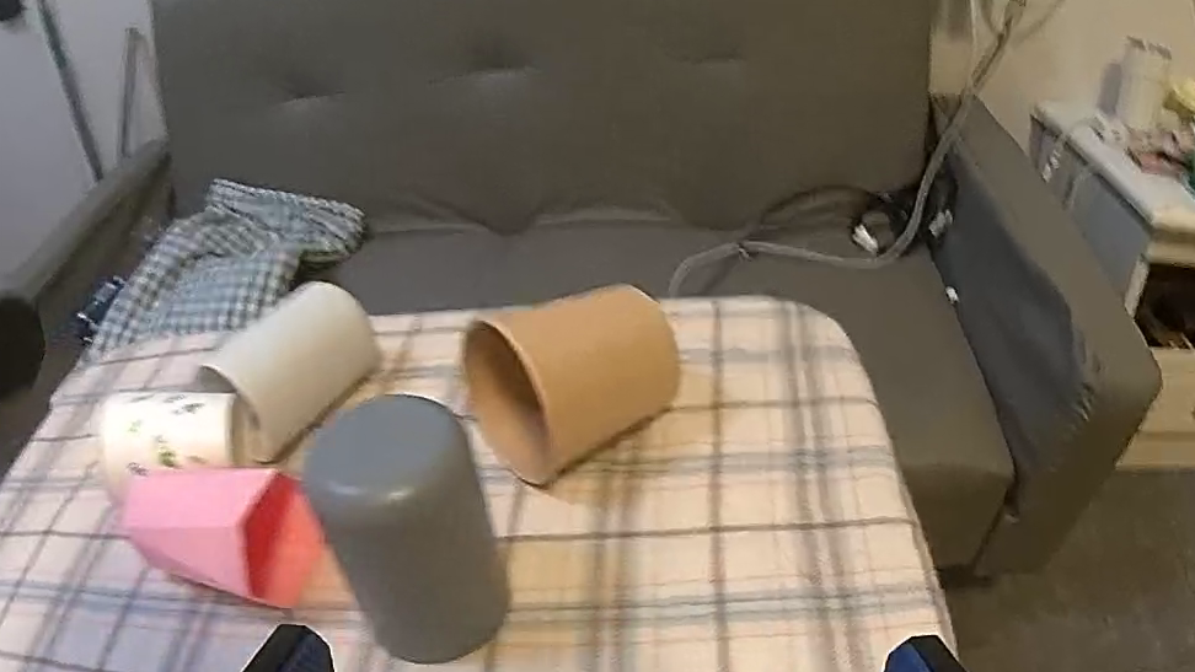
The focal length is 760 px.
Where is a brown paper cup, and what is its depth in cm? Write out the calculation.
Pixel: (560, 376)
Edges: (555, 301), (591, 452)
Span in pixels = sqrt((591 - 555)**2 + (452 - 301)**2) = 155 px
Actual span ~ 7.7 cm
Distance = focal length * actual span / span in pixels = 760 * 7.7 / 155 = 37.8 cm
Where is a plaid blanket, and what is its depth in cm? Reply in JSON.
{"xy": [218, 265], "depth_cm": 89.3}
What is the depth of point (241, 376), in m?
0.38
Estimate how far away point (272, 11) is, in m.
0.90
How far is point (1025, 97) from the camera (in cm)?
98.4
